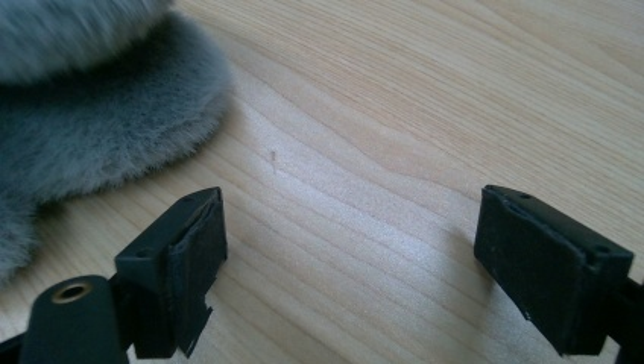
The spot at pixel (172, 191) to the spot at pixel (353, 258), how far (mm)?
66

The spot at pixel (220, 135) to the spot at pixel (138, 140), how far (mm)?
30

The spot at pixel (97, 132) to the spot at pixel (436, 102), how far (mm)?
121

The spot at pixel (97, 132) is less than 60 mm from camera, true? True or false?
False.

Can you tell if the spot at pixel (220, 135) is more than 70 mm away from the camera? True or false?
True.

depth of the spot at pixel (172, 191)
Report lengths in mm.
114

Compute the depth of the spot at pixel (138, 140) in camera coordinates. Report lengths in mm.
102

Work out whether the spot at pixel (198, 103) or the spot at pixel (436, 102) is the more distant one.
spot at pixel (436, 102)

